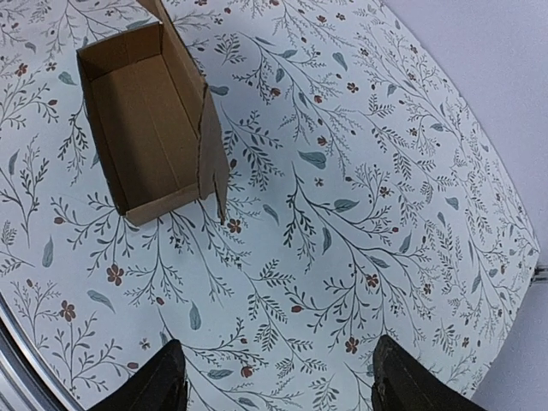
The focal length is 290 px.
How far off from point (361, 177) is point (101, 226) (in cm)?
28.2

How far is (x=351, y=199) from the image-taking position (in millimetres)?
319

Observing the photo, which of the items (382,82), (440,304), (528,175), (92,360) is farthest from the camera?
(528,175)

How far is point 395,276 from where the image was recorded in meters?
0.316

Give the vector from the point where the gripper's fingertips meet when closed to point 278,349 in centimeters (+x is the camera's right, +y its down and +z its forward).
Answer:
(0.2, 9.1, 17.0)

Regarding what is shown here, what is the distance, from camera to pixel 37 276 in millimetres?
209

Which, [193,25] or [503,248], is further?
[503,248]

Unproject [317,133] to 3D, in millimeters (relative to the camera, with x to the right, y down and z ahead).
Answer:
(48, -80, 324)

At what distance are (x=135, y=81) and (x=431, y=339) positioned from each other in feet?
1.554

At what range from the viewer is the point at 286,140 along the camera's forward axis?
12.23 inches

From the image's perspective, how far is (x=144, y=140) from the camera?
0.265 m

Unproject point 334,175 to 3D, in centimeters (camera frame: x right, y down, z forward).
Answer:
(6.5, -3.1, 31.8)

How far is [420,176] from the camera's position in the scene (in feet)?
1.176

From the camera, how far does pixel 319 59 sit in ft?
1.150

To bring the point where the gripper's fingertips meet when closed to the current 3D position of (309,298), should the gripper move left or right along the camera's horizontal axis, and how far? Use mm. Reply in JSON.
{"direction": "right", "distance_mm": 33}

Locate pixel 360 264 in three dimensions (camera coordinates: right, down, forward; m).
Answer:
(0.093, 0.066, 0.306)

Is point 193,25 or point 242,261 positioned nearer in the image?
point 242,261

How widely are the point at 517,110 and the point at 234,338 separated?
1.803 ft

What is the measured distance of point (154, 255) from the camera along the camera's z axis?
249mm

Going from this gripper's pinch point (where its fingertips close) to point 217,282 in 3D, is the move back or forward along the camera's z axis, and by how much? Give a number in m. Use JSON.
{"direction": "forward", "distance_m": 0.167}

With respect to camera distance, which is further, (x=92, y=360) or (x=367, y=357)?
(x=367, y=357)

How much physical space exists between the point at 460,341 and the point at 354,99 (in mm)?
370

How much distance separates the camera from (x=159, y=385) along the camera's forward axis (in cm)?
6.9

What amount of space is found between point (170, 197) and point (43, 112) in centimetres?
19.7

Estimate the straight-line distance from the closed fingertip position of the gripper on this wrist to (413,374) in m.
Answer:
0.047

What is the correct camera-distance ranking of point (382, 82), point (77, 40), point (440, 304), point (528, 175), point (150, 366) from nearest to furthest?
1. point (150, 366)
2. point (77, 40)
3. point (440, 304)
4. point (382, 82)
5. point (528, 175)

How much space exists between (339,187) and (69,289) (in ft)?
0.974
